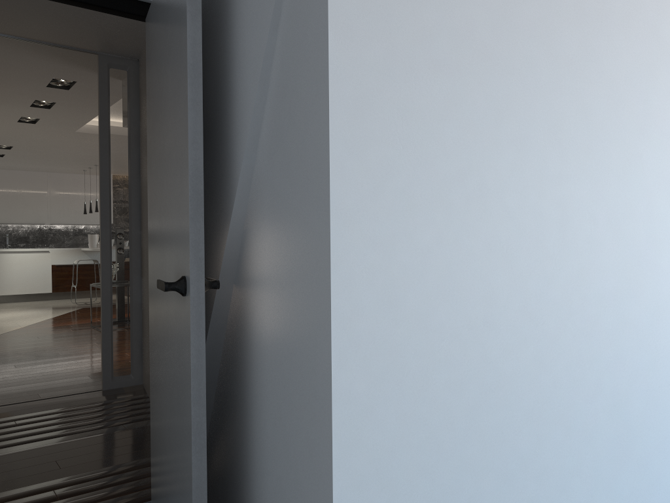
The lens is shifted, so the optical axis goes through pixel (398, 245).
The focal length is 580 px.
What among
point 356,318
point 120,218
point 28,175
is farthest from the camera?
point 28,175

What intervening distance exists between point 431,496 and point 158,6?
74.0 inches

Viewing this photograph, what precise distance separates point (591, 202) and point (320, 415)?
0.92 meters

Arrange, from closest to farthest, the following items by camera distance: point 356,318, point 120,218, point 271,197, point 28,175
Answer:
point 356,318
point 271,197
point 120,218
point 28,175

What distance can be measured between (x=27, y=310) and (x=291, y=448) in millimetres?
9891

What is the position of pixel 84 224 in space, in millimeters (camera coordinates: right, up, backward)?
(-6409, 424, -11741)

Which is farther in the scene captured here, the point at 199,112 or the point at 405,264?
the point at 199,112

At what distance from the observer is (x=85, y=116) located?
6377mm

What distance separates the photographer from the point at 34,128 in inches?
276

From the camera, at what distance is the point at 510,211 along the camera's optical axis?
144cm

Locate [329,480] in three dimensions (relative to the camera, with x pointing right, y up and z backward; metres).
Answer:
(-0.14, -0.49, -1.21)

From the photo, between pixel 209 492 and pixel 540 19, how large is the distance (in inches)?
82.0

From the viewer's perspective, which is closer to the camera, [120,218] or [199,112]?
[199,112]

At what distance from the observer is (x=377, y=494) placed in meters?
1.24

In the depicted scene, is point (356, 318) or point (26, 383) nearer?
point (356, 318)

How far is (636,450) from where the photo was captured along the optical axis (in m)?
1.69

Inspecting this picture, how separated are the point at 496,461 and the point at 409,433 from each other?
278mm

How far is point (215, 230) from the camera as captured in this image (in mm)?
1881

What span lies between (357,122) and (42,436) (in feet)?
10.2

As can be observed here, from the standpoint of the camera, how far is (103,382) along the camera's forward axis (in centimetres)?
428

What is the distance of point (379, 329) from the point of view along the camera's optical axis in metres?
1.25

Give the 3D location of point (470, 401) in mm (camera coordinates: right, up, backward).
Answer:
(173, -372, -1375)

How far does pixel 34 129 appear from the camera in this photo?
7082 mm
